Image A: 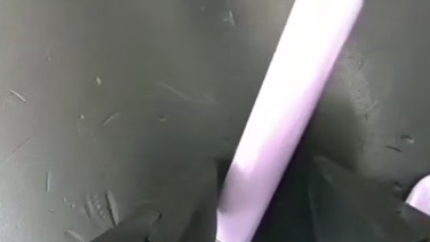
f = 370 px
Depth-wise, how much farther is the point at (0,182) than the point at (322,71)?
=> 2.8 cm
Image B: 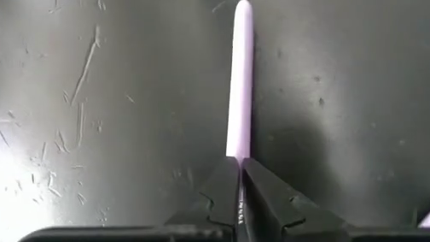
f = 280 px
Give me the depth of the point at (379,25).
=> 11.6 cm
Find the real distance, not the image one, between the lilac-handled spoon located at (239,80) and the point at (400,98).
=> 6.7 cm
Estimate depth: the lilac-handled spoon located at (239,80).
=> 12.5 cm
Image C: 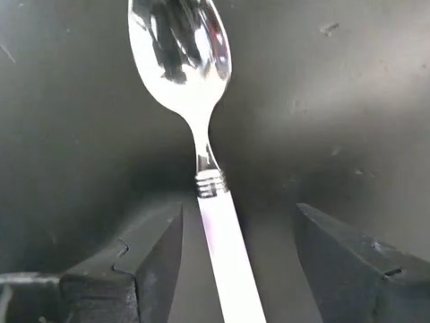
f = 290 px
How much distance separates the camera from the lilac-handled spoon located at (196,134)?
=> 11.2 cm
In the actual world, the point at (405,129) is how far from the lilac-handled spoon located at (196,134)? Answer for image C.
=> 8.3 cm
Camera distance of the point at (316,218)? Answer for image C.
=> 8.9 cm
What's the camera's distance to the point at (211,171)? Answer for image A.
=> 9.3 cm
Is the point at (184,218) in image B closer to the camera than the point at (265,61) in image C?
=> Yep
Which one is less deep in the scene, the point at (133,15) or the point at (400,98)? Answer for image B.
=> The point at (400,98)
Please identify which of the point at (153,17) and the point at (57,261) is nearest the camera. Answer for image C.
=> The point at (153,17)
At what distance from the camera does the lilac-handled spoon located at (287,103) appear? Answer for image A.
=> 10.1 cm
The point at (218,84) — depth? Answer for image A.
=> 11.3 cm
